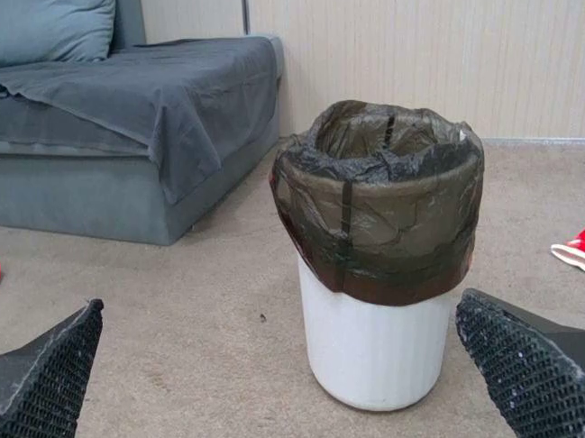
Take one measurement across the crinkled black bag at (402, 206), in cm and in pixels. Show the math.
True span ≈ 23.9 cm
Endpoints: (272, 191), (478, 215)
Apparent span = √((478 − 272)² + (215 − 191)²) = 207 px
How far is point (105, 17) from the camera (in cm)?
160.8
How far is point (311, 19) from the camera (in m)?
1.546
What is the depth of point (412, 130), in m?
0.643
